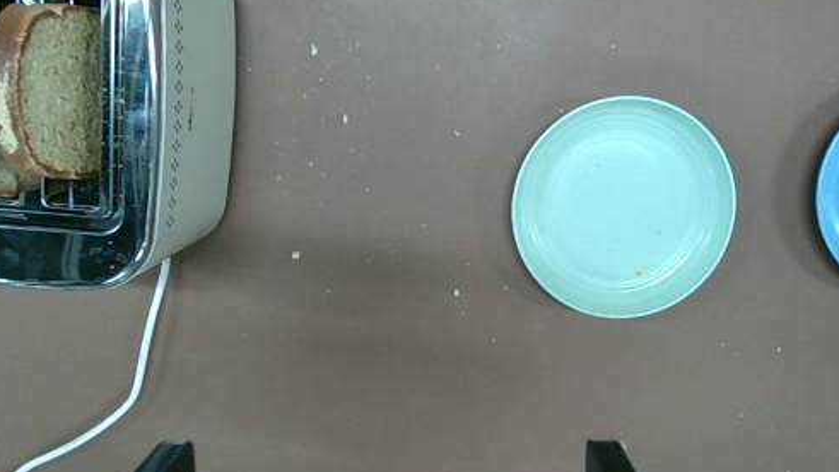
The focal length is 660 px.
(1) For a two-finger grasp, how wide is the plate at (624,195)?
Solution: Around 7.9 inches.
